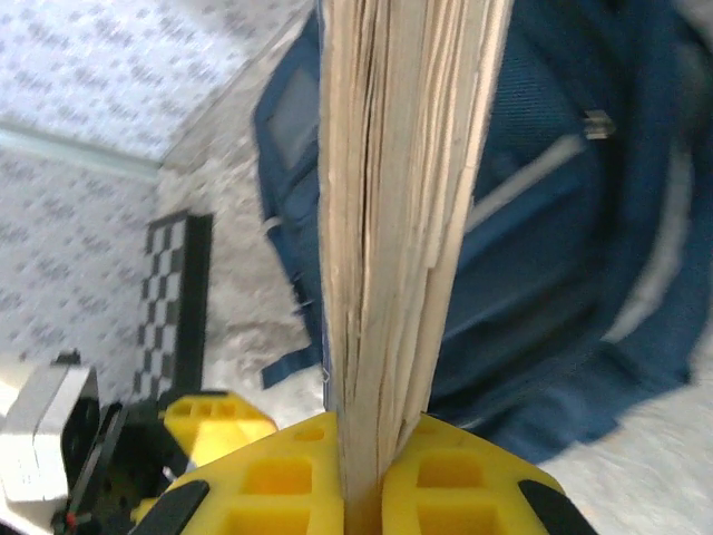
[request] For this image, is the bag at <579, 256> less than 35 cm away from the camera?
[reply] yes
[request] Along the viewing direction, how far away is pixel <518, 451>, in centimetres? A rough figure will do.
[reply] About 25 cm.
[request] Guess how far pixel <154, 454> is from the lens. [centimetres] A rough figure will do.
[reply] 25 cm or so.
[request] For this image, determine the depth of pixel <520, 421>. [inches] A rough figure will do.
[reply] Depth: 10 in.
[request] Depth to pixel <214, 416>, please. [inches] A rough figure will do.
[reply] 10 in.
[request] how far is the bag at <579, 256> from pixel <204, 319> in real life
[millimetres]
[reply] Roughly 565 mm in a straight line.
